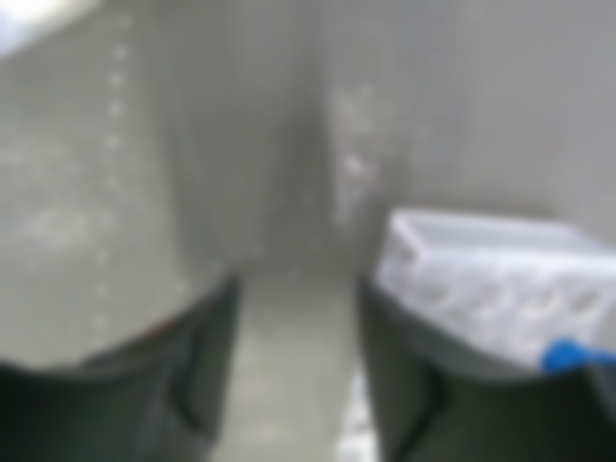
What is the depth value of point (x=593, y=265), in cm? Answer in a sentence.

Point (x=593, y=265) sits 15.0 cm from the camera.

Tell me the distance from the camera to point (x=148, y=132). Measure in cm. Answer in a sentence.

Point (x=148, y=132) sits 12.5 cm from the camera.

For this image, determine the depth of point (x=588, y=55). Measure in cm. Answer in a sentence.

The image puts point (x=588, y=55) at a depth of 13.1 cm.

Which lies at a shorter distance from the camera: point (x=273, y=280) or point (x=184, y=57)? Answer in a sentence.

Between point (x=184, y=57) and point (x=273, y=280), the nearer to the camera turns out to be point (x=184, y=57).

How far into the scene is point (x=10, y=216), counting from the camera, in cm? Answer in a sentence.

Point (x=10, y=216) is at a depth of 13.0 cm.

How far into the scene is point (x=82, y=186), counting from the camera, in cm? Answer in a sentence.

The distance from the camera to point (x=82, y=186) is 12.9 cm.

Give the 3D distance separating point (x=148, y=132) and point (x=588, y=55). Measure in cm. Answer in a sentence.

Going straight from point (x=148, y=132) to point (x=588, y=55) covers 15.4 cm.

